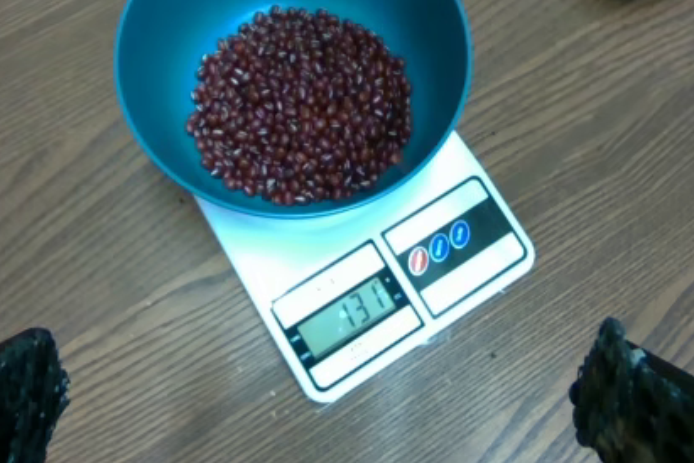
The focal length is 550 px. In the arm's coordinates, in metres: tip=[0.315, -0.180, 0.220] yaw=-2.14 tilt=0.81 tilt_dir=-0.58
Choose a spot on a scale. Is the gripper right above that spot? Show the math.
Scale: pixel (466, 242)
Spot straight below the gripper: (323, 366)
Gap right in the picture ≈ 0.081 m
Gap up in the picture ≈ 0.068 m
Picture right, in the arm's axes = (cos(yaw), sin(yaw)) = (cos(-2.14), sin(-2.14)) = (-0.539, -0.842)
Picture up, in the arm's axes = (-sin(yaw), cos(yaw)) = (0.842, -0.539)
Move = gap right × picture right + gap up × picture up = 0.081 × (-0.539, -0.842) + 0.068 × (0.842, -0.539) = (0.014, -0.105) m
Goal = tip + move = (0.315, -0.180) + (0.014, -0.105) = (0.329, -0.285) m
Length of the move = √(0.014² + (-0.105)²) = 0.106 m
Lined up (within 0.02 m)? 0.106 ≥ 0.02, so no
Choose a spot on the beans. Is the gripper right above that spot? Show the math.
Beans: pixel (301, 102)
Spot straight below the gripper: (323, 366)
Gap right in the picture ≈ -0.014 m
Gap up in the picture ≈ 0.136 m
Picture right, in the arm's axes = (cos(yaw), sin(yaw)) = (cos(-2.14), sin(-2.14)) = (-0.539, -0.842)
Picture up, in the arm's axes = (-sin(yaw), cos(yaw)) = (0.842, -0.539)
Move = gap right × picture right + gap up × picture up = -0.014 × (-0.539, -0.842) + 0.136 × (0.842, -0.539) = (0.122, -0.062) m
Goal = tip + move = (0.315, -0.180) + (0.122, -0.062) = (0.437, -0.242) m
Length of the move = √(0.122² + (-0.062)²) = 0.137 m
Lined up (within 0.02 m)? 0.137 ≥ 0.02, so no
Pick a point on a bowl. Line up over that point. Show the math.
Bowl: pixel (154, 14)
Spot straight below the gripper: (323, 366)
Gap right in the picture ≈ -0.090 m
Gap up in the picture ≈ 0.169 m
Picture right, in the arm's axes = (cos(yaw), sin(yaw)) = (cos(-2.14), sin(-2.14)) = (-0.539, -0.842)
Picture up, in the arm's axes = (-sin(yaw), cos(yaw)) = (0.842, -0.539)
Move = gap right × picture right + gap up × picture up = -0.090 × (-0.539, -0.842) + 0.169 × (0.842, -0.539) = (0.191, -0.015) m
Goal = tip + move = (0.315, -0.180) + (0.191, -0.015) = (0.506, -0.195) m
Length of the move = √(0.191² + (-0.015)²) = 0.192 m
Already lined up (within 0.02 m)? 0.192 ≥ 0.02, so no
